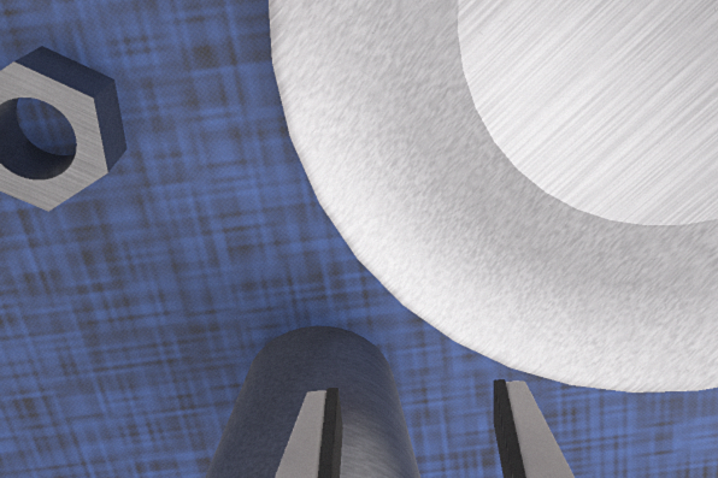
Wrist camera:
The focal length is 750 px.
- Please tell me how far I should go up or down in the gripper frame to center on the nut. (Unit: m)
- Up 0.009 m
- Which way, and how far, should the hand shift sideways to be centered on the plate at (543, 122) (m)?
- Right 0.044 m
- Sighting down the gripper, is the point at (505, 255) within 0.03 m of that line?
- No
- What is the projected distance from the fingertips to the plate along the approach direction (m)?
- Around 0.126 m
